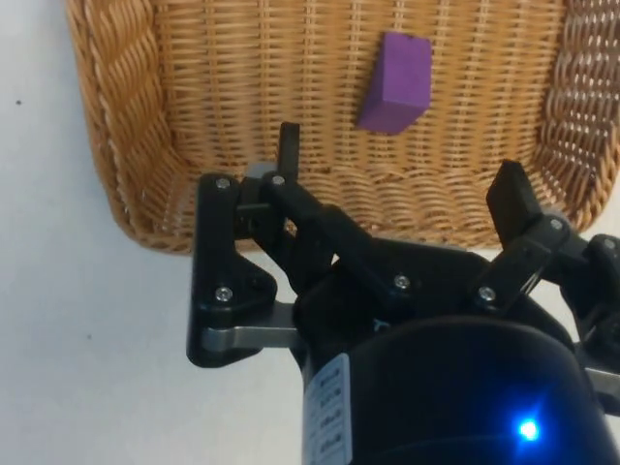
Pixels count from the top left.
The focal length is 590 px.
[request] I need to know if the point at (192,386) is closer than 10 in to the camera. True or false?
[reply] False.
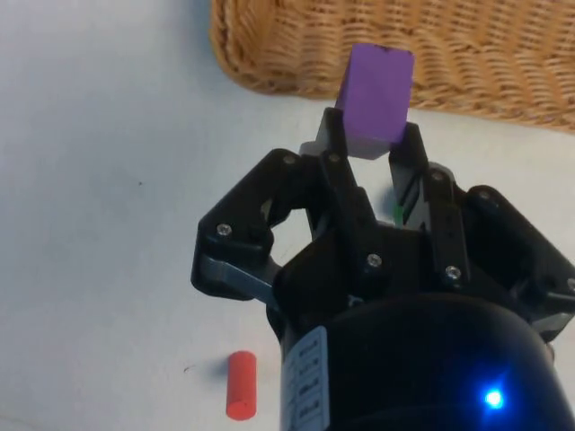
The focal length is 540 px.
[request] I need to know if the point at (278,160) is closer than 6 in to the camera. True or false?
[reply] False.
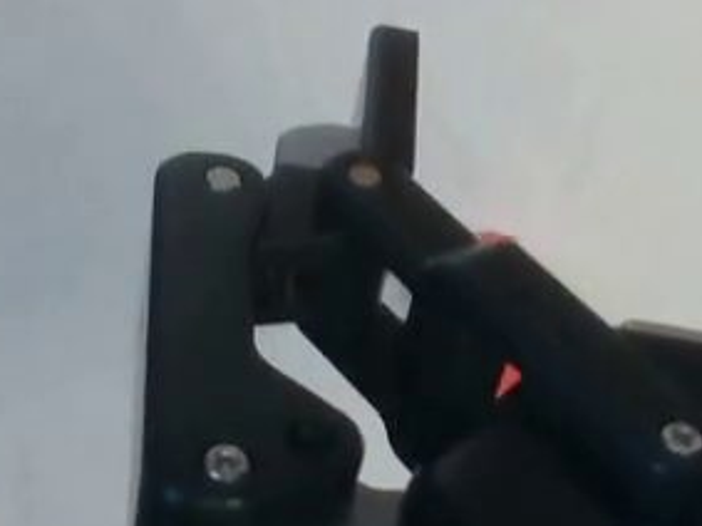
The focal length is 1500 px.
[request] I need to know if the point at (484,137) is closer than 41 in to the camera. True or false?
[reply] True.
